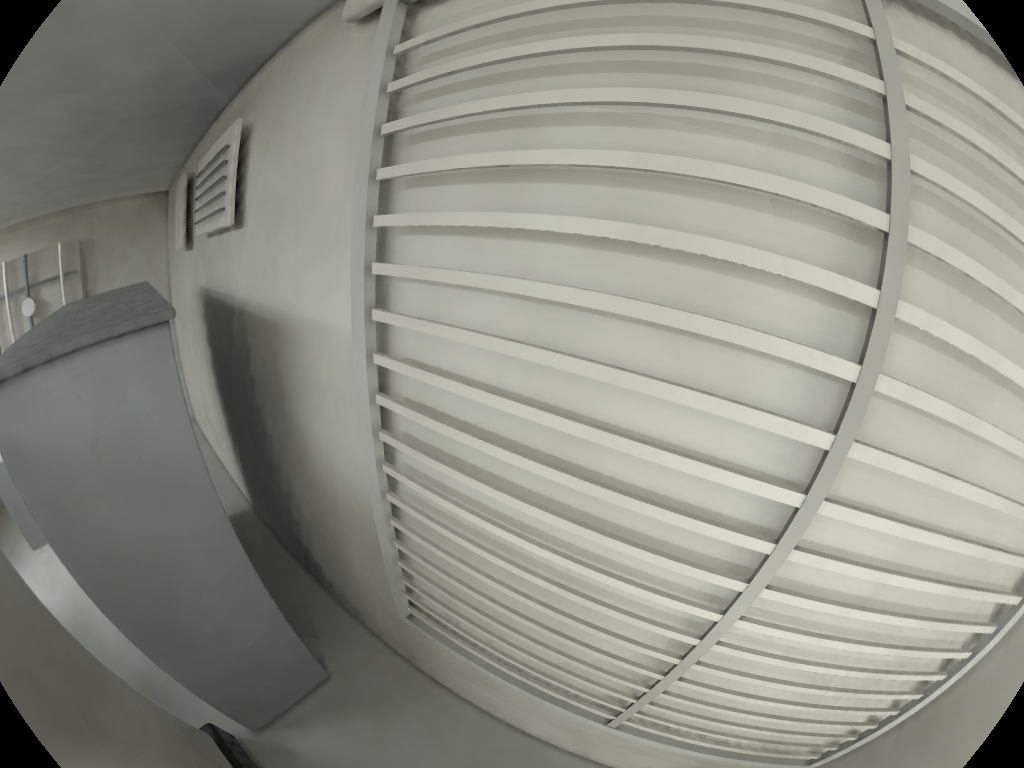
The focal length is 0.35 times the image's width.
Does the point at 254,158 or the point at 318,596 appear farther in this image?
the point at 318,596

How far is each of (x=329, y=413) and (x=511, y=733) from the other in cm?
184.2

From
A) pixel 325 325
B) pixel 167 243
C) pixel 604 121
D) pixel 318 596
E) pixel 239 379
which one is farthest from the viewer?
pixel 167 243

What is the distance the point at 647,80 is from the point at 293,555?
308.9cm

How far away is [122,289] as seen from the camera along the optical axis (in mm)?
1102

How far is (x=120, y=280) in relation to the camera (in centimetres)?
216.0

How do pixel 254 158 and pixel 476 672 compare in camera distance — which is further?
pixel 476 672

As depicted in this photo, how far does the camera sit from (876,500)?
13.12 inches

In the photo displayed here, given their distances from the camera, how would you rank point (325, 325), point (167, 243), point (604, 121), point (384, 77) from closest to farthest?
point (604, 121) < point (384, 77) < point (325, 325) < point (167, 243)

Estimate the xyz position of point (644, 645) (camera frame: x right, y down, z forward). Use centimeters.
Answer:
(28.3, 55.9, 58.3)

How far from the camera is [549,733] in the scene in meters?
1.120

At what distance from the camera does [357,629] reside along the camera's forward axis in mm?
1718

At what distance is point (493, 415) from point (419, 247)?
35.9cm

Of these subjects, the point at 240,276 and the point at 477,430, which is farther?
the point at 240,276

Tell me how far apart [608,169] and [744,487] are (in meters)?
0.484

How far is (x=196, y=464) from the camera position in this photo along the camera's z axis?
28.99 inches

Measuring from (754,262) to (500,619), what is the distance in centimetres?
106.7

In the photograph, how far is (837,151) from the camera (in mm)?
254

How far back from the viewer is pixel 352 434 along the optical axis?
98.2cm

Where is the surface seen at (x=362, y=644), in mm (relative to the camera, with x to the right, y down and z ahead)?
(-905, 1578, 1627)

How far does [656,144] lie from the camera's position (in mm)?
388

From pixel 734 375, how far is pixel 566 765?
204.3cm

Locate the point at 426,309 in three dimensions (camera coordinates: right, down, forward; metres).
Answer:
(-0.170, -0.148, 0.685)
